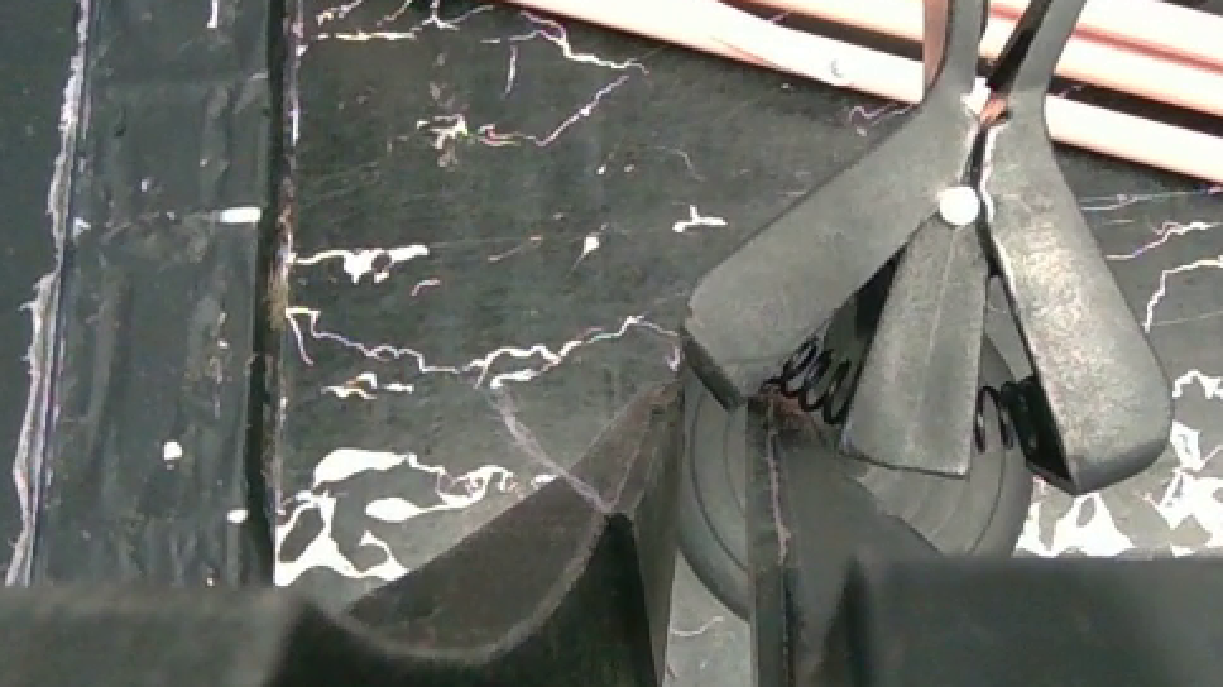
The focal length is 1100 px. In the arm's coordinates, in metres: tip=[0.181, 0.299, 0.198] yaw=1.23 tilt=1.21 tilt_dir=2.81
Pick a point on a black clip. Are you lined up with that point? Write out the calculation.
Black clip: at (953, 203)
Where the gripper would land, going straight down: (707, 406)
Offset right in the image ≈ 0.029 m
Offset up in the image ≈ 0.011 m
Image right, in the arm's axes = (cos(yaw), sin(yaw)) = (cos(1.23), sin(1.23)) = (0.334, 0.942)
Image up, in the arm's axes = (-sin(yaw), cos(yaw)) = (-0.942, 0.334)
Move = offset right × image right + offset up × image up = 0.029 × (0.334, 0.942) + 0.011 × (-0.942, 0.334) = (-0.001, 0.031) m
Goal = tip + move = (0.181, 0.299) + (-0.001, 0.031) = (0.180, 0.330) m
Distance to move = √((-0.001)² + 0.031²) = 0.031 m
Lined up (within 0.02 m)? 0.031 ≥ 0.02, so no
